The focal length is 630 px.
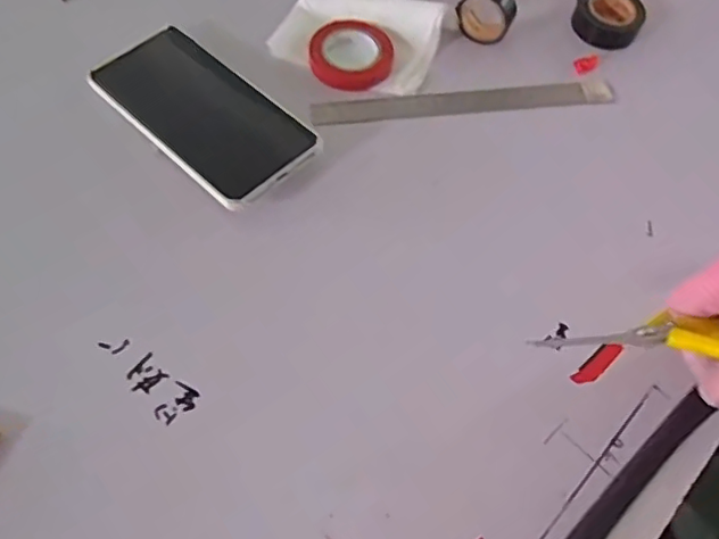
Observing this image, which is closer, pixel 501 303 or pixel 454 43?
pixel 501 303

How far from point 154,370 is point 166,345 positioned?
0.01 m

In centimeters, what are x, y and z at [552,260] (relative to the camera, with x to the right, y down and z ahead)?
(12.0, -0.5, 39.6)

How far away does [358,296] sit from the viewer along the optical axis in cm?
38.0

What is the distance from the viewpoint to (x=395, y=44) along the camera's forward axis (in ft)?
1.55

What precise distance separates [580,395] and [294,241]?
187 millimetres

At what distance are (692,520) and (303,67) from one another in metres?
0.92

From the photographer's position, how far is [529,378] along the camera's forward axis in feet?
1.17

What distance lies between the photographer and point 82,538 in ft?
1.13

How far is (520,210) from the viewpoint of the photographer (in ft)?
1.33

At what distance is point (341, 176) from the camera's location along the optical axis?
40.4cm

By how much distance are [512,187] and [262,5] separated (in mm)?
323

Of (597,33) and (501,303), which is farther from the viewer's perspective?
(597,33)

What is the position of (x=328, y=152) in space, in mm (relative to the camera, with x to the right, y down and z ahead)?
(-20, -75, 409)

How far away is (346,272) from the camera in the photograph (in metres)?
0.38

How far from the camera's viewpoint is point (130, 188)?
394 mm

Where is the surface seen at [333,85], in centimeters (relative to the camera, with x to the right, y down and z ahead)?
(-1.8, -13.0, 44.9)

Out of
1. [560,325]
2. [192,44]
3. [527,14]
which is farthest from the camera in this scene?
[527,14]

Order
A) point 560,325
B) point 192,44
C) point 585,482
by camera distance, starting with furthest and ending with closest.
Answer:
point 192,44 → point 560,325 → point 585,482

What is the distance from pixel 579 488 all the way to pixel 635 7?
36.5cm

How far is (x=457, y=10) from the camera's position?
18.45 inches

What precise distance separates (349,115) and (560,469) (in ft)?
0.86

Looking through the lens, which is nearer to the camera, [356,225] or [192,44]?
[356,225]
